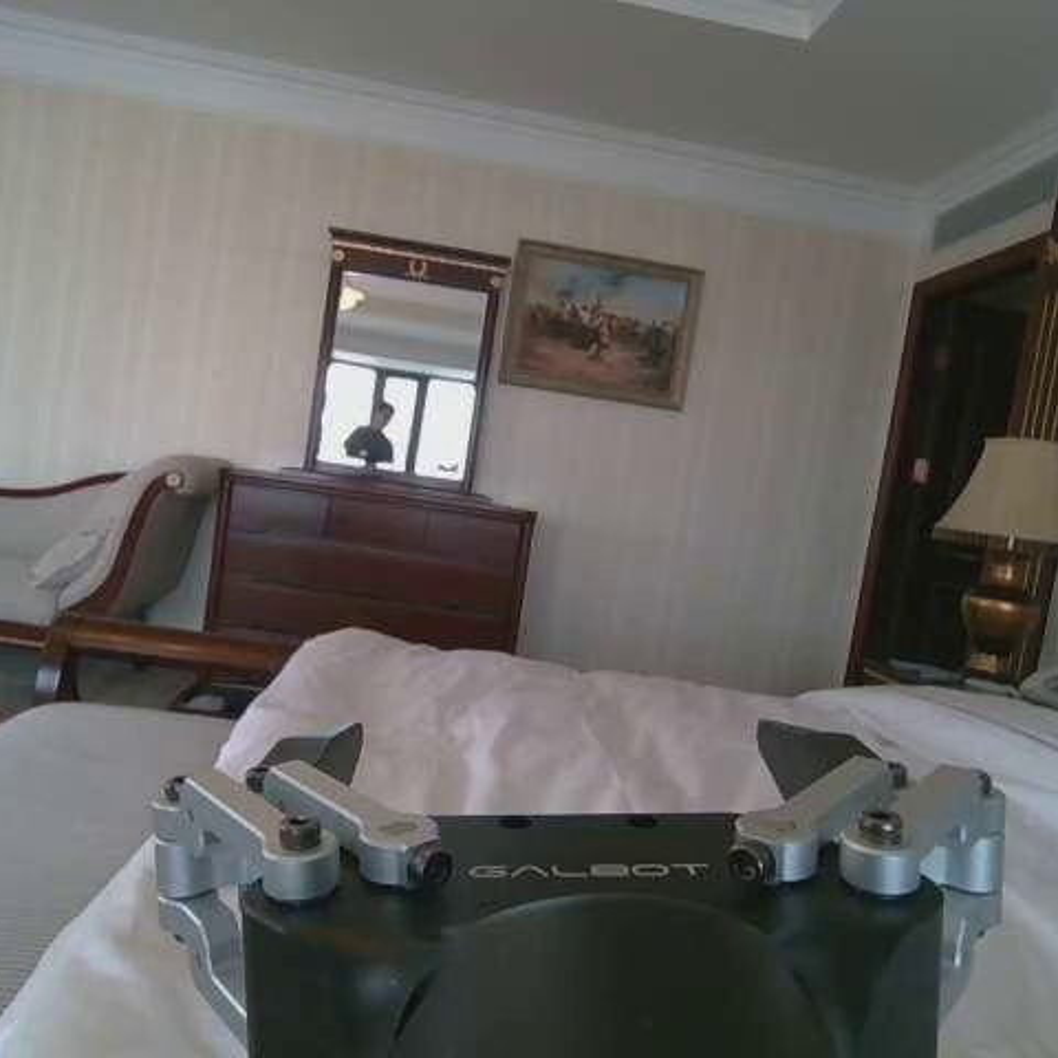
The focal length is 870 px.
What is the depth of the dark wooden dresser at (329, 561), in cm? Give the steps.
True size ~ 113.9 cm
Opposite edges: (215, 548), (524, 584)
Size in the image = sqrt((524 - 215)**2 + (584 - 548)**2) = 311 px
Depth = focal length * true size / size in the image = 870 * 113.9 / 311 = 318.6 cm
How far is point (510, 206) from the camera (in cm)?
365.6
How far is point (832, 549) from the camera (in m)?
3.914
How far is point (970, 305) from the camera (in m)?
3.671
